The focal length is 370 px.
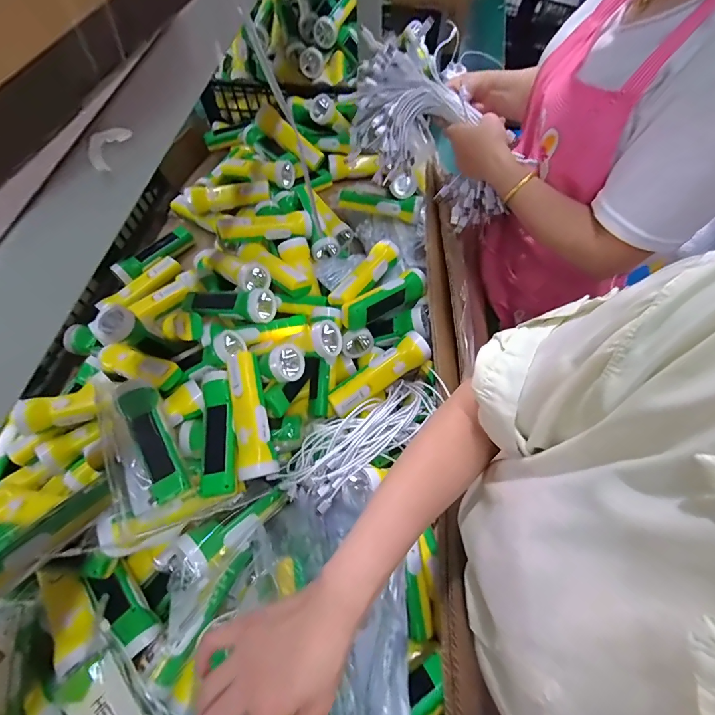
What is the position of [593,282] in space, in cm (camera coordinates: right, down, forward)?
(34.5, -11.0, 54.8)

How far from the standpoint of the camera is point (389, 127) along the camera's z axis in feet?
1.775

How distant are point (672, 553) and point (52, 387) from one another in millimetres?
799

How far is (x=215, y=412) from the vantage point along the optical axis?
507mm

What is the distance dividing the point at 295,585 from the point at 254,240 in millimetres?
537

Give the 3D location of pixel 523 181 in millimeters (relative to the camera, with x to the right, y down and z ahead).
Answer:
(222, -234, 498)

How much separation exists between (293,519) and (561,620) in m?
0.343

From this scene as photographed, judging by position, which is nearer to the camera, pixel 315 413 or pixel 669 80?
pixel 669 80

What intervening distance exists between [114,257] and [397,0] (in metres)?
0.956

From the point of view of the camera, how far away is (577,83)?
42.6 centimetres

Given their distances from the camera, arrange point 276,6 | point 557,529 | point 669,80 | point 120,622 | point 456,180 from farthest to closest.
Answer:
point 276,6 > point 456,180 > point 120,622 > point 669,80 > point 557,529

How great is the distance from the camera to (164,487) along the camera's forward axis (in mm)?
440

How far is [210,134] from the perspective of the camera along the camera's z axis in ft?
2.823

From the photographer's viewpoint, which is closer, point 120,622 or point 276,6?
point 120,622

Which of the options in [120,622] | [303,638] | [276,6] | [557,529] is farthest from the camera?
[276,6]

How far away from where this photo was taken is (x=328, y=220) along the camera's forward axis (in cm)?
73.9

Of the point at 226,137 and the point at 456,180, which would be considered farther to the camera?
the point at 226,137

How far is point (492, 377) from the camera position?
294 millimetres

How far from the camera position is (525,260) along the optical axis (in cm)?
61.6

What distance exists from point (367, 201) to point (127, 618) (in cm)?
75.0

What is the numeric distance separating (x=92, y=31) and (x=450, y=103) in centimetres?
51.8

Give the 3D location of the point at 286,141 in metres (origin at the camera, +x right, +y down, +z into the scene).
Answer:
(-0.152, -0.457, 0.793)

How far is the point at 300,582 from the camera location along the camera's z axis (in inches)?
16.43
